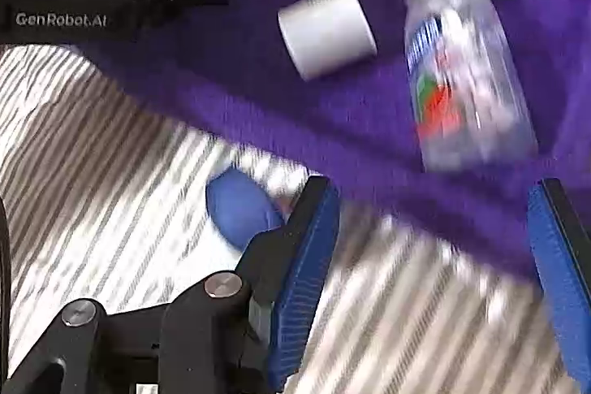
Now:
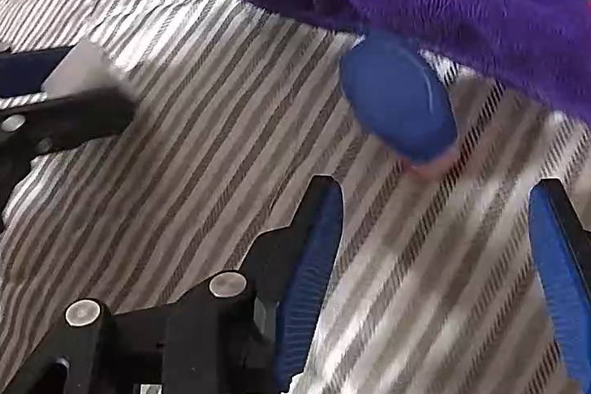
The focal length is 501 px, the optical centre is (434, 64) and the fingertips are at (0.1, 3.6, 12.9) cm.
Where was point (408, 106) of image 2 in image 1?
[252, 224]
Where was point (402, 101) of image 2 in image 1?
[247, 220]
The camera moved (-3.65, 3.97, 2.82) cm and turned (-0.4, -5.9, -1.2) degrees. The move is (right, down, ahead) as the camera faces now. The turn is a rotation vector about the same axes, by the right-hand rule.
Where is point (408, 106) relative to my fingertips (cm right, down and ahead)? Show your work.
Same point in image 1: (252, 224)
Lens distortion: too large to triangulate
Depth: about 11.9 cm
Right of the camera = (x - centre x) * depth / focal length = (408 - 434) * 11.9 / 501 = -0.6 cm
Down from the camera = (y - centre y) * depth / focal length = (106 - 64) * 11.9 / 501 = 1.0 cm
Offset = (right, down, depth) - fingertips = (-0.6, 1.0, 11.9) - (0.1, 3.6, 12.9) = (-0.7, -2.6, -1.0) cm
Between the fingers? no
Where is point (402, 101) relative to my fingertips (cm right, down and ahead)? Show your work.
Same point in image 1: (247, 220)
Lens distortion: too large to triangulate
Depth: about 12.0 cm
Right of the camera = (x - centre x) * depth / focal length = (402 - 434) * 12.0 / 501 = -0.8 cm
Down from the camera = (y - centre y) * depth / focal length = (101 - 64) * 12.0 / 501 = 0.9 cm
Offset = (right, down, depth) - fingertips = (-0.8, 0.9, 12.0) - (0.1, 3.6, 12.9) = (-0.9, -2.7, -0.9) cm
Between the fingers? no
